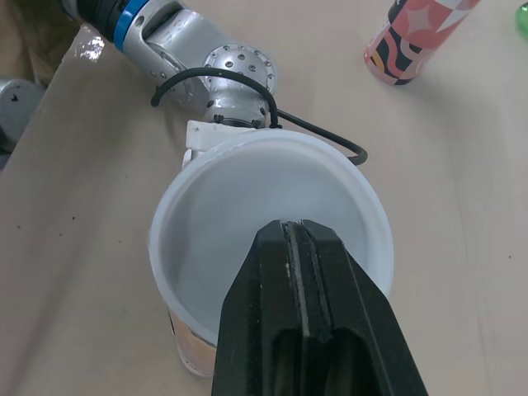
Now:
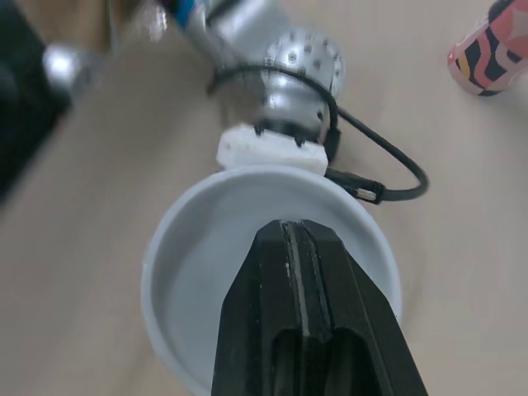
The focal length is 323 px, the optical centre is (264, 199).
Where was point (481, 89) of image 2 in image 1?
[395, 79]
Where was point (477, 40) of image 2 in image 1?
[384, 39]
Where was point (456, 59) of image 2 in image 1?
[371, 57]
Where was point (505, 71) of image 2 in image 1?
[411, 61]
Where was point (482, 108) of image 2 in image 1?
[399, 96]
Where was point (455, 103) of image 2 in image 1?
[377, 94]
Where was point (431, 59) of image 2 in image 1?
[350, 58]
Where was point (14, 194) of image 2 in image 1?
out of view
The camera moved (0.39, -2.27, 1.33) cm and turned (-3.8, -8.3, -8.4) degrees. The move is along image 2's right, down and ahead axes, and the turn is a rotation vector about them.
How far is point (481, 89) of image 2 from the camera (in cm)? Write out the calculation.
Match in image 1: (395, 79)
Lens distortion: small
Without the rotation = (395, 79) rotated by (3.8, 8.3, 8.4) degrees = (478, 70)
Shift in y = 70 − 89 = -19 px
Pixels from centre = 70 − 199 = -129 px
Depth = (focal length × move down − pixels from centre × move ahead) / shift = (323 × (-2.27) − (-129) × 1.33) / (-19) = (-733.21 − (-171.57)) / (-19) = -561.64 / (-19) = 29.6 cm
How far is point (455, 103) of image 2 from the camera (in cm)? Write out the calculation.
Match in image 1: (377, 94)
Lens distortion: small
Without the rotation = (377, 94) rotated by (3.8, 8.3, 8.4) degrees = (454, 85)
Shift in y = 85 − 103 = -18 px
Pixels from centre = 85 − 199 = -114 px
Depth = (focal length × move down − pixels from centre × move ahead) / shift = (323 × (-2.27) − (-114) × 1.33) / (-18) = (-733.21 − (-151.62)) / (-18) = -581.59 / (-18) = 32.3 cm
